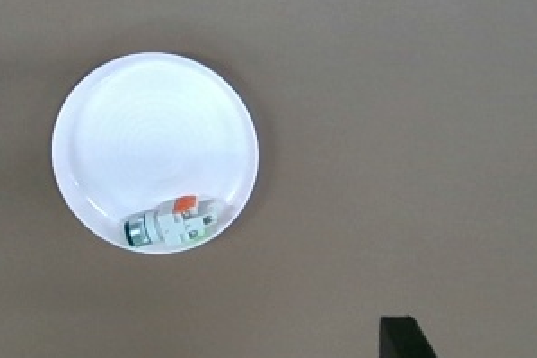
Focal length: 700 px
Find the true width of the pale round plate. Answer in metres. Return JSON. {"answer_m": 0.184}
